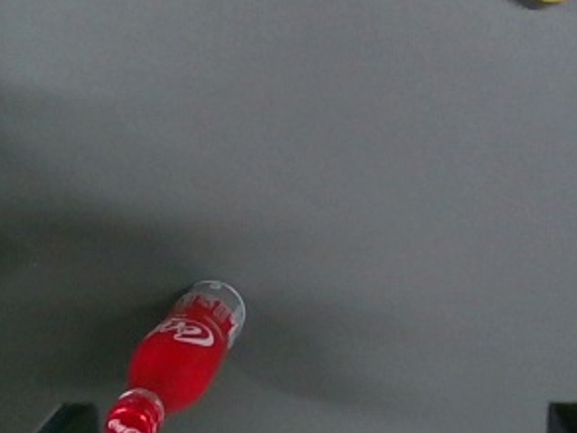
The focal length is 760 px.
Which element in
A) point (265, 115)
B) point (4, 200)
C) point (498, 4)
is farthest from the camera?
point (4, 200)

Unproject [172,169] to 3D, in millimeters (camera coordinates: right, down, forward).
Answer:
(-88, -38, 598)

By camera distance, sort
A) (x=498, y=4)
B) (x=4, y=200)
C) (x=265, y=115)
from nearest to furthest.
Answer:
(x=498, y=4)
(x=265, y=115)
(x=4, y=200)

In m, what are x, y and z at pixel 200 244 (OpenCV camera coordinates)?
(-0.068, 0.021, 0.609)

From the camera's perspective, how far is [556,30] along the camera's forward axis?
53.8cm

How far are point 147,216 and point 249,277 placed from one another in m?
0.093

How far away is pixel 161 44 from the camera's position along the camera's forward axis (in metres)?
0.578

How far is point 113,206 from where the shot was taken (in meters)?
0.611

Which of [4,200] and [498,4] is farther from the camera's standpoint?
[4,200]

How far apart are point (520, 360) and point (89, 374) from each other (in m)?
0.347

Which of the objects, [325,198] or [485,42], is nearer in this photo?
[485,42]

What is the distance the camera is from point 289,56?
56.7cm

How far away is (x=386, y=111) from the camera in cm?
56.7

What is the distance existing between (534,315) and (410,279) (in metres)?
0.102

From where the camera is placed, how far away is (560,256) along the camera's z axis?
1.886ft

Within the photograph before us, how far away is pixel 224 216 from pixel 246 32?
0.142 meters

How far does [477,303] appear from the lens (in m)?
0.592

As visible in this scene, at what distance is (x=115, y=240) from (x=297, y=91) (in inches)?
7.33

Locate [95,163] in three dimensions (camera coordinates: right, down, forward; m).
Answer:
(-0.148, -0.042, 0.605)

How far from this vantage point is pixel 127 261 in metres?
0.620

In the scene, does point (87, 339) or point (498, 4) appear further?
point (87, 339)

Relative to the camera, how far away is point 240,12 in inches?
22.23
